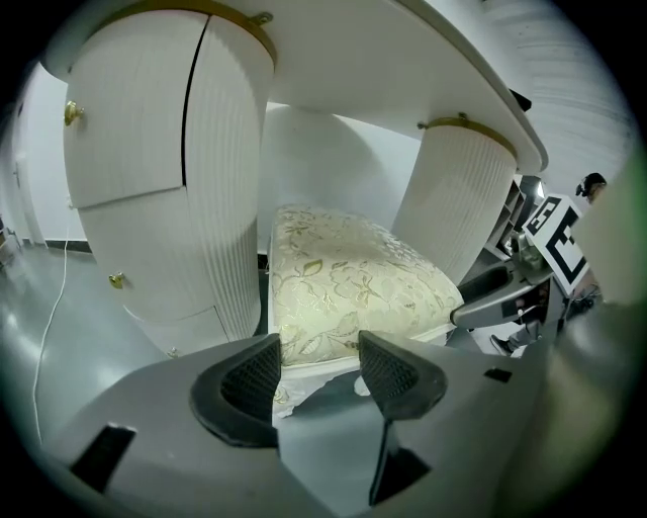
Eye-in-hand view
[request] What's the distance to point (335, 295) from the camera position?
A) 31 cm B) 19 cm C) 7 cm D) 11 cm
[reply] D
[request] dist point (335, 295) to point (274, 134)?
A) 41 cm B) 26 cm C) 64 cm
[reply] C
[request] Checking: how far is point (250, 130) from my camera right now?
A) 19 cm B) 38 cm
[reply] A
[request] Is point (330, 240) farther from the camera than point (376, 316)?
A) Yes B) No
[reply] A
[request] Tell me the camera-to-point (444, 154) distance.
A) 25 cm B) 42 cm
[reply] A
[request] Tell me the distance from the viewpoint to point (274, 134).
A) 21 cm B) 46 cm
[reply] B
